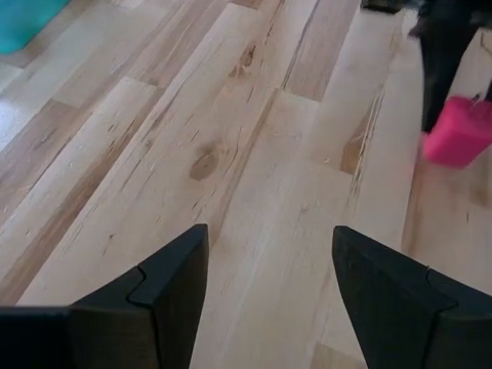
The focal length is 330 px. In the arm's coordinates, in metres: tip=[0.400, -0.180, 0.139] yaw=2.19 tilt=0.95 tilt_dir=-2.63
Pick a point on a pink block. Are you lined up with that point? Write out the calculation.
Pink block: at (465, 132)
Where the gripper would land if lowered vertically: (229, 323)
Gap right in the picture ≈ 0.155 m
Gap up in the picture ≈ 0.113 m
Picture right, in the arm's axes = (cos(yaw), sin(yaw)) = (cos(2.19), sin(2.19)) = (-0.580, 0.814)
Picture up, in the arm's axes = (-sin(yaw), cos(yaw)) = (-0.814, -0.580)
Move = gap right × picture right + gap up × picture up = 0.155 × (-0.580, 0.814) + 0.113 × (-0.814, -0.580) = (-0.182, 0.061) m
Target = tip + move = (0.400, -0.180) + (-0.182, 0.061) = (0.218, -0.119) m
Distance to move = √((-0.182)² + 0.061²) = 0.192 m
Lined up (within 0.02 m)? 0.192 ≥ 0.02, so no
